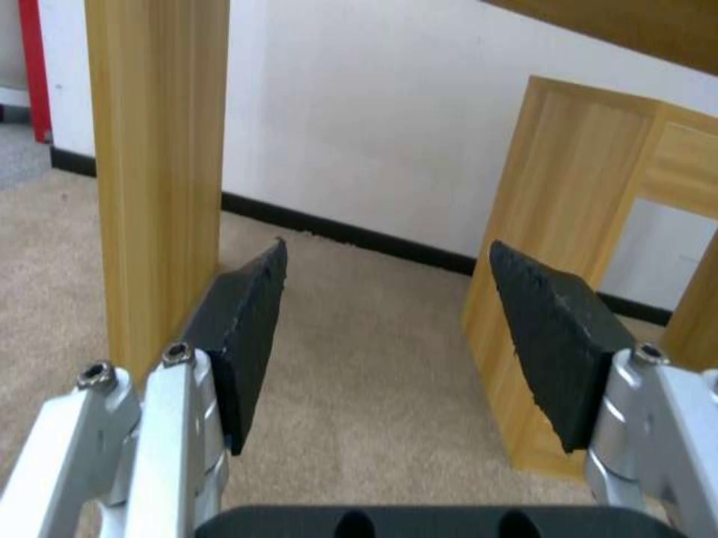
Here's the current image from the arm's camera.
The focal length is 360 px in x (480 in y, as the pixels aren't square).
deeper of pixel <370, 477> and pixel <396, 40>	Pixel <396, 40>
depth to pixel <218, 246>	0.878 m
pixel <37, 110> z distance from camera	1.178 m
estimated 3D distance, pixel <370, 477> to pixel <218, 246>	0.562 m
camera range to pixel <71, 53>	0.989 m
